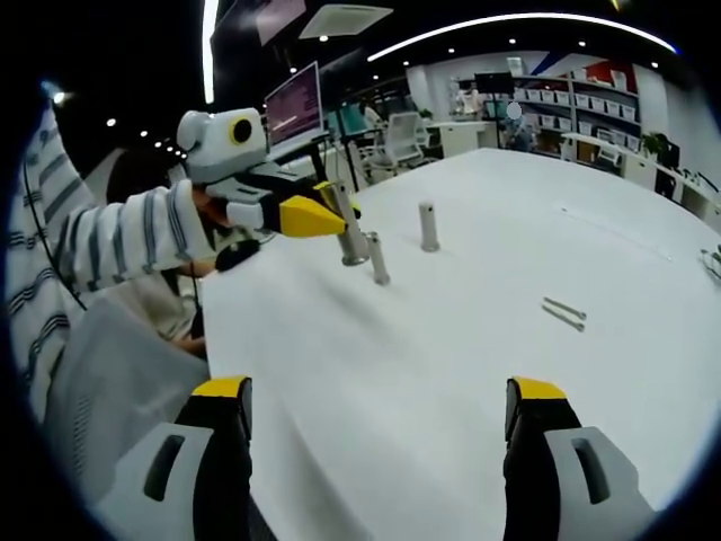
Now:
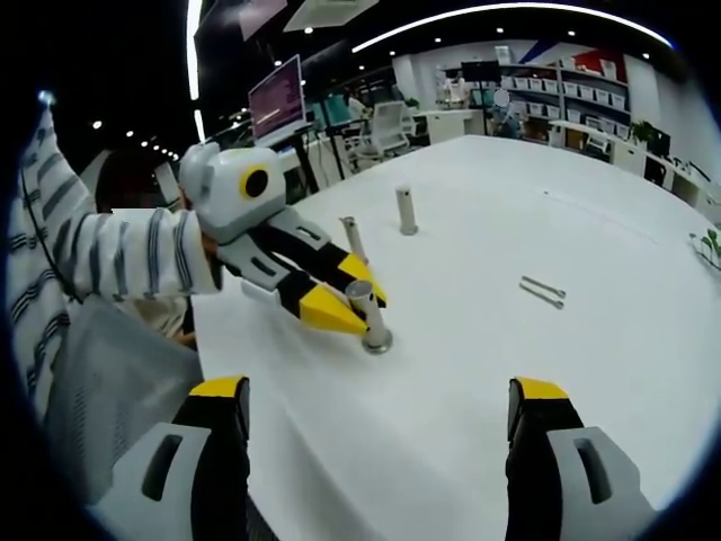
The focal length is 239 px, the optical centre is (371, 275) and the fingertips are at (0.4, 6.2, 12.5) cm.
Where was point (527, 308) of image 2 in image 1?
[547, 329]
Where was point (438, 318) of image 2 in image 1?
[459, 335]
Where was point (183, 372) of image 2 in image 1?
[189, 377]
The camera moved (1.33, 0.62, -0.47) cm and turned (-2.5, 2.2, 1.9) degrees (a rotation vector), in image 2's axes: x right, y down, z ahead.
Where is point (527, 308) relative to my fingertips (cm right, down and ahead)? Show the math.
In image 1: (547, 329)
Lens distortion: too large to triangulate
Estimated depth ≈ 18.7 cm
Right of the camera ≈ 14.4 cm
Down from the camera ≈ 3.1 cm
Offset = (right, down, depth) - fingertips = (14.4, 3.1, 18.7) - (0.4, 6.2, 12.5) = (14.0, -3.1, 6.2) cm
Would closing now pinch that exact spot? no
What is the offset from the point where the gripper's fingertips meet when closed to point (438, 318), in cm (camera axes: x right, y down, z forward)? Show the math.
In image 1: (459, 335)
Lens distortion: too large to triangulate
Estimated depth ≈ 20.7 cm
Right of the camera ≈ 6.0 cm
Down from the camera ≈ 3.8 cm
Offset = (right, down, depth) - fingertips = (6.0, 3.8, 20.7) - (0.4, 6.2, 12.5) = (5.6, -2.4, 8.2) cm
Would closing now pinch that exact spot? no
